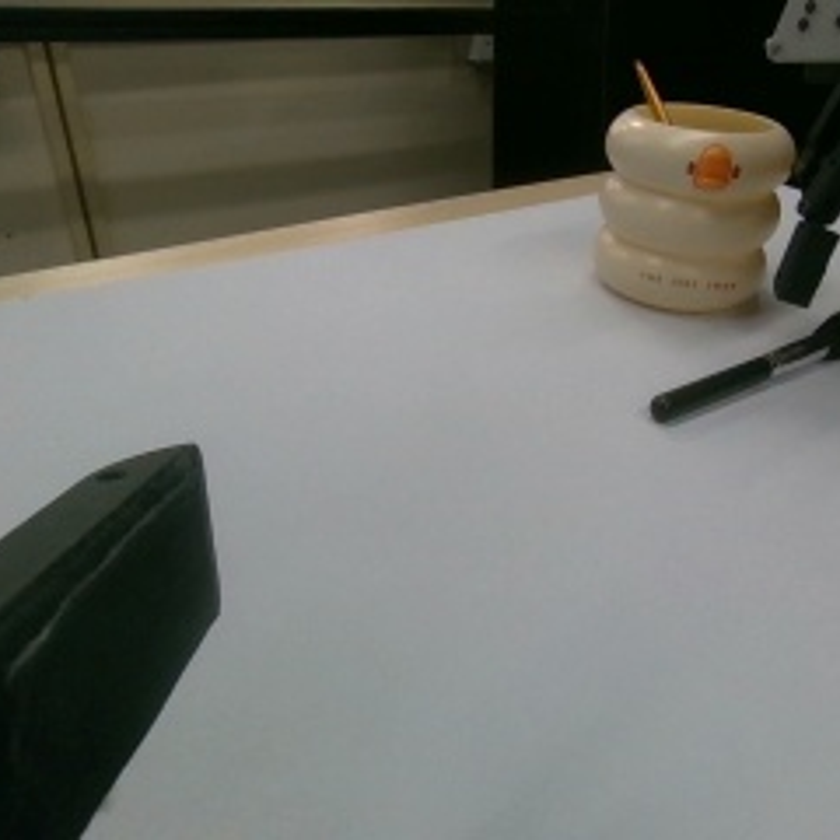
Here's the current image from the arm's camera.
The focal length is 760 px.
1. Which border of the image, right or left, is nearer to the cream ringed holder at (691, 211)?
right
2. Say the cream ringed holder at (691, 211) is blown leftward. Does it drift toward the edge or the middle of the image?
the middle
